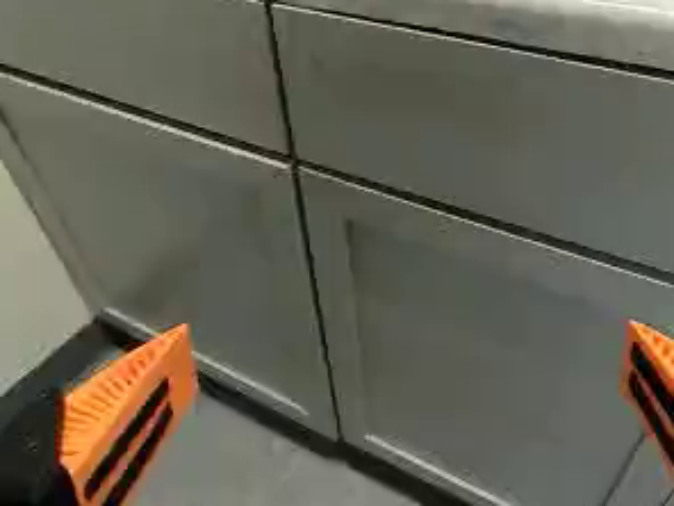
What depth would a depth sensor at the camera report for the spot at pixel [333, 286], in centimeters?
66.4cm.
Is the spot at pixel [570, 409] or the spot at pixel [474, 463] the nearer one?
The spot at pixel [570, 409].
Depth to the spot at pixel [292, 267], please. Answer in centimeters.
68.7cm.
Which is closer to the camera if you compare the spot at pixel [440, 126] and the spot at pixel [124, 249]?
The spot at pixel [440, 126].
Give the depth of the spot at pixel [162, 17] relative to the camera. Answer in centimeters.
52.1cm.
